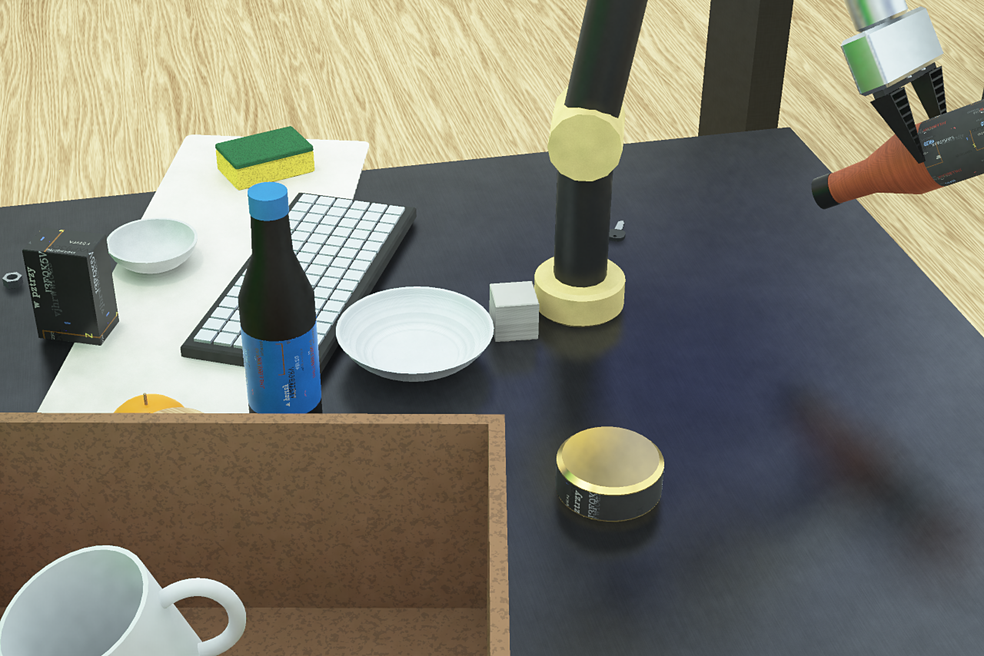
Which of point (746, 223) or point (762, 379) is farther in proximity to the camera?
point (746, 223)

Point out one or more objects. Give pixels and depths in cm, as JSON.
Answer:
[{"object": "nut", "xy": [12, 280], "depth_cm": 143.8}, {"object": "bowl", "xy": [152, 244], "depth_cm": 149.8}]

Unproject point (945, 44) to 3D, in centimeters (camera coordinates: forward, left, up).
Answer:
(385.7, -117.3, 73.2)

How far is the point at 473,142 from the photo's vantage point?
3363 mm

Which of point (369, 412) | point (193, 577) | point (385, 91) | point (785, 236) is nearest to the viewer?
point (193, 577)

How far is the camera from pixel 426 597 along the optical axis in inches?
42.25

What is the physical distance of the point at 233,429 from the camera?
0.989 meters

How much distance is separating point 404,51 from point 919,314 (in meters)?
2.547

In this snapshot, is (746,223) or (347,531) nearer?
(347,531)

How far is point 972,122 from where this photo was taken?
1.248 meters

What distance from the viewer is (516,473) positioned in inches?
47.76

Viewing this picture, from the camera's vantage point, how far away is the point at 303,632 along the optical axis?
3.470ft

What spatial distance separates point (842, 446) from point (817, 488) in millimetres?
63

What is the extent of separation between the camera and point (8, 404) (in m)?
1.285

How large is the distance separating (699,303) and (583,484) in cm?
34.0

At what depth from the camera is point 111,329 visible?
4.511ft

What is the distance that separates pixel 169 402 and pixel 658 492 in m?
0.393

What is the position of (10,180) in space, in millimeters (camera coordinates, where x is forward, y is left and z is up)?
(3190, 1029, 315)
